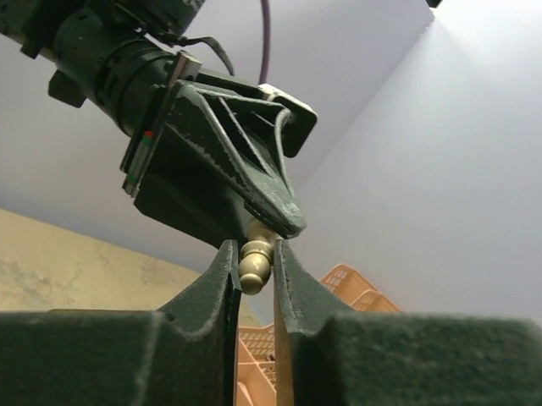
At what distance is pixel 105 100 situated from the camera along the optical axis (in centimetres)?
21.9

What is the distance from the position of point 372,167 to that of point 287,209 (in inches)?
31.52

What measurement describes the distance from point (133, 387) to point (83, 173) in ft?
2.562

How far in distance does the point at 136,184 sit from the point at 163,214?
23 mm

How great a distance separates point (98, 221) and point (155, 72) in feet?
2.186

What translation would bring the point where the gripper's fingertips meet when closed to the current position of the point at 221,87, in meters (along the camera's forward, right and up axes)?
(0.060, -0.022, 0.083)

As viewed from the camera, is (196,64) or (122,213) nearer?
(196,64)

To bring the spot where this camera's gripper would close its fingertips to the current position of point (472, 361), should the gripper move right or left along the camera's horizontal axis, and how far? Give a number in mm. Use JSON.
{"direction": "right", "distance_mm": 24}

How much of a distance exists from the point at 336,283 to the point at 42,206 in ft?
2.036

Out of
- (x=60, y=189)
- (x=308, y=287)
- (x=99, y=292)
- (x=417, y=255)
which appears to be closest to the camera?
(x=308, y=287)

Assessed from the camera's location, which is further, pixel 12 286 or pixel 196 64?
pixel 12 286

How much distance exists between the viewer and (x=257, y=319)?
959 millimetres

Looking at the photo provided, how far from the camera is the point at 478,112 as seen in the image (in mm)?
771

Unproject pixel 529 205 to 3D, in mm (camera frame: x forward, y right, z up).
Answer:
(658, 457, -4)

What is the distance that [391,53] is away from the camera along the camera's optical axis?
941 millimetres

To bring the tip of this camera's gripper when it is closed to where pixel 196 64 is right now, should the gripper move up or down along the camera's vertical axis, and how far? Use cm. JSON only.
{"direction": "up", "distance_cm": 8.4}

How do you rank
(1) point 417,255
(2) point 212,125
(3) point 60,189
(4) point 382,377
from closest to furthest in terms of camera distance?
(4) point 382,377 → (2) point 212,125 → (3) point 60,189 → (1) point 417,255

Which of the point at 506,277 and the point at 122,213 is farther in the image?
the point at 122,213

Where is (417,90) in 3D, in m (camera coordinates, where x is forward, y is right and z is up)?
(0.893, 0.349, 0.270)

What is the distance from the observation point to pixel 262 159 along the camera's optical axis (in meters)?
0.174

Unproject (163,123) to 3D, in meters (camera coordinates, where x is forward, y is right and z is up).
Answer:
(0.169, -0.050, 0.037)

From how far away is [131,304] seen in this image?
653mm

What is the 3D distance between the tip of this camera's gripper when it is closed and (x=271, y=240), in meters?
0.007

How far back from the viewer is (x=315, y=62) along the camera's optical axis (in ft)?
2.805

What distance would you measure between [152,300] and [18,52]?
483 mm

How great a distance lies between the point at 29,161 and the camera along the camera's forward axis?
2.159ft

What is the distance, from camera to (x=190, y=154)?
0.567ft
